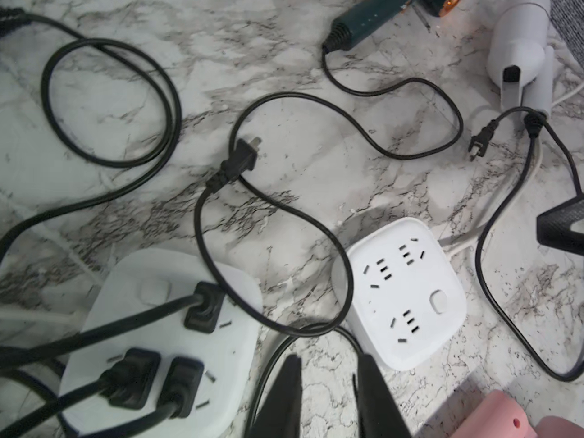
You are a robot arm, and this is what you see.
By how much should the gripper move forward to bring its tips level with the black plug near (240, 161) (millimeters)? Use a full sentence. To be level with the black plug near (240, 161), the gripper must still advance 159 millimeters.
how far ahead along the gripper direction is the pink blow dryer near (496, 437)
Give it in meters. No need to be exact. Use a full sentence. The forward offset of the pink blow dryer near (496, 437) from the gripper's fingertips along the tool axis is 0.06 meters.
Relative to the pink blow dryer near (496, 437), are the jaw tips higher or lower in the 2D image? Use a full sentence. The jaw tips are higher in the 2D image.
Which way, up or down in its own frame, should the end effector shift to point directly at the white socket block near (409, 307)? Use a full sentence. In the gripper's frame, the vertical direction toward the white socket block near (409, 307) is down.
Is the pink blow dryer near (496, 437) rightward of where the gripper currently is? Yes
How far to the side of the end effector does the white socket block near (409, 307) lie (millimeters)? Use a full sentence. The left/right displacement of the white socket block near (409, 307) relative to the tool tip is 66 millimeters right.
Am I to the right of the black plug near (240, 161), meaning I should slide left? Yes
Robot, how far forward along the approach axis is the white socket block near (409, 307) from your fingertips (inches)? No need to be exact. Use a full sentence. Along where the gripper points, the separation between its tips and the white socket block near (409, 307) is 4 inches.
